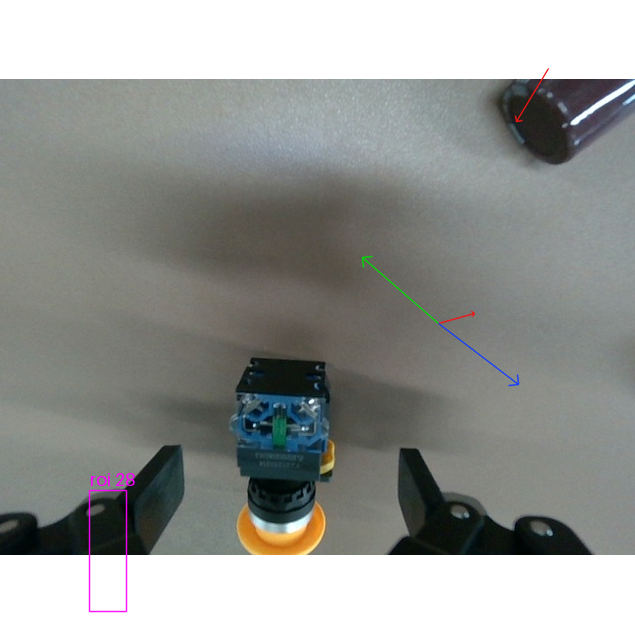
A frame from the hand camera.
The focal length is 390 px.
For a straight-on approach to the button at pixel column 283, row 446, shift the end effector 0.1 inches left and 0.5 inches up.
